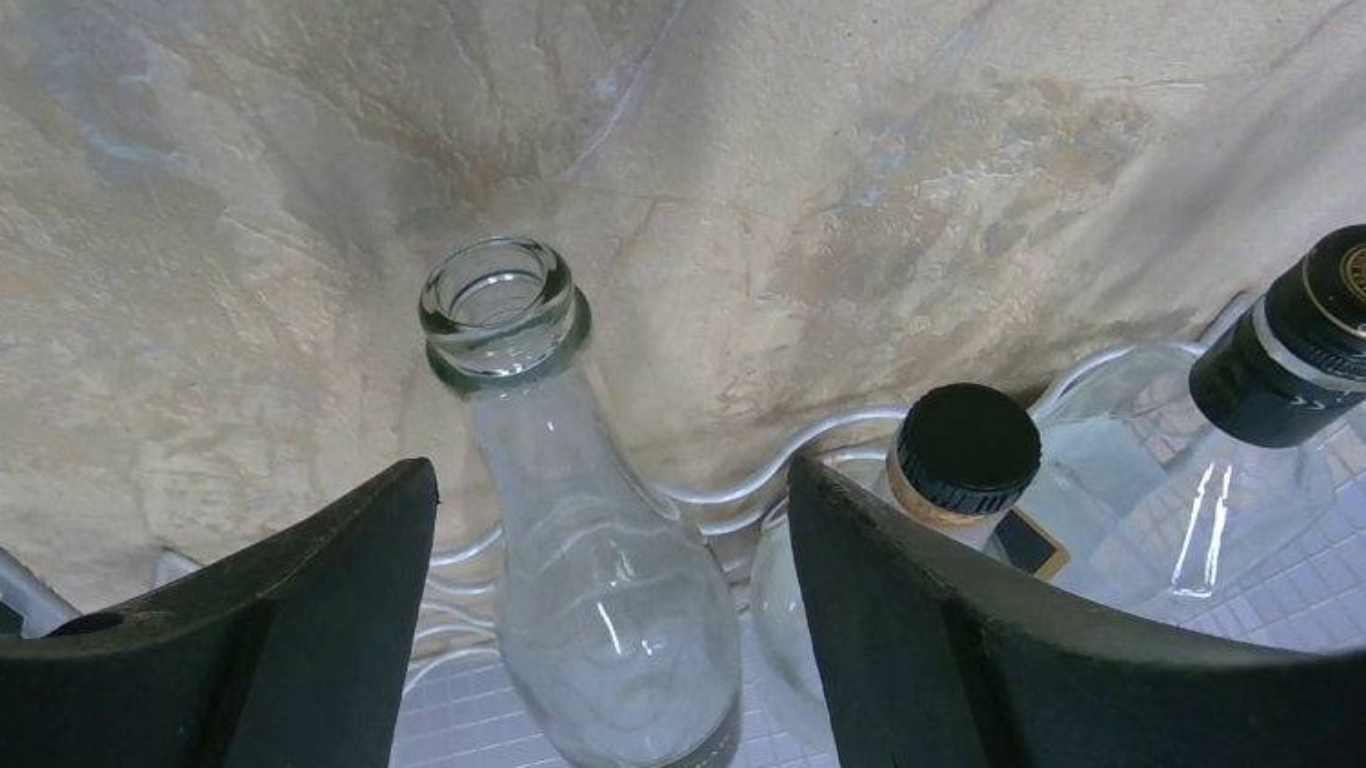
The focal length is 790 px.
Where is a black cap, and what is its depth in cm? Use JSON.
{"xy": [968, 439], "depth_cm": 17.0}
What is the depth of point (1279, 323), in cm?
16.5
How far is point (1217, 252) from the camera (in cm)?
23.0
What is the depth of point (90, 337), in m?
0.169
